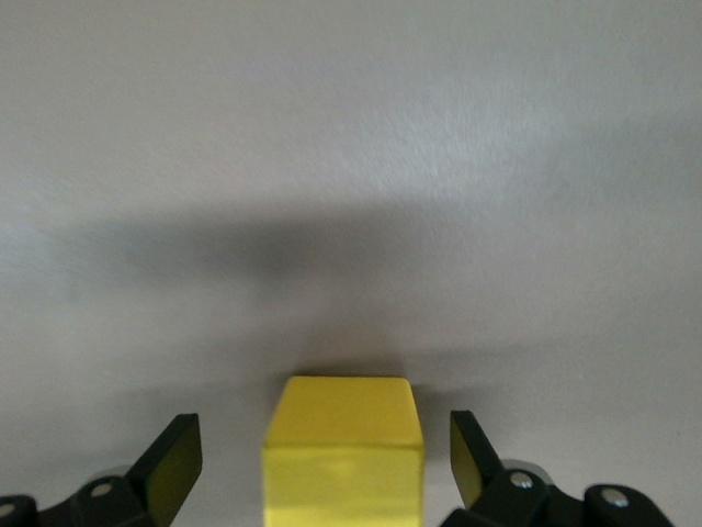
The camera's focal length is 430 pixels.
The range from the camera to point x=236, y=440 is 6.9 inches.
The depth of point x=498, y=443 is 6.8 inches.
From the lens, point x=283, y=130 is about 6.2 inches away.
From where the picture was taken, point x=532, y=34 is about 5.9 inches away.
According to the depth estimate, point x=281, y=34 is 6.0 inches from the camera.
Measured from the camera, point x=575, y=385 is 6.6 inches away.
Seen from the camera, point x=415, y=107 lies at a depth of 6.1 inches.
